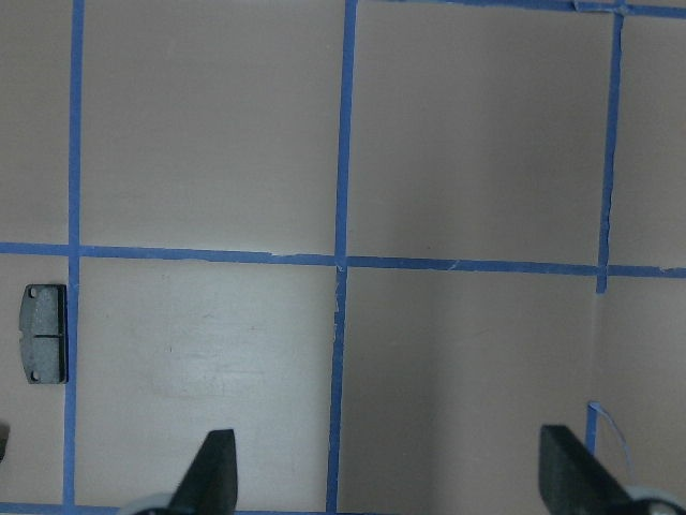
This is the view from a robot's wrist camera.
<question>What distance is there between the spot at pixel 553,190 and the spot at pixel 166,214 (centimetres)?</question>
<answer>35 centimeters</answer>
<question>What distance is there between the spot at pixel 409,472 and the spot at pixel 215,165 (centimetres)?</question>
<answer>33 centimeters</answer>
<question>The spot at pixel 166,214 — depth (centimetres)?</question>
<answer>44 centimeters</answer>
<question>In this picture, how far from the camera is the spot at pixel 75,53 (centimetres)?</question>
<answer>44 centimeters</answer>
<question>What is the distance between the camera and the spot at pixel 3,482 (centimetres)?</question>
<answer>45 centimeters</answer>
<question>How far is the spot at pixel 75,53 away from the spot at pixel 374,116 (centimetres)?</question>
<answer>27 centimeters</answer>
<question>What is the distance between the camera and the spot at pixel 215,165 (centimetres)?</question>
<answer>44 centimeters</answer>
<question>Depth estimate for the spot at pixel 553,190, please. Measure in centimetres.</question>
<answer>45 centimeters</answer>
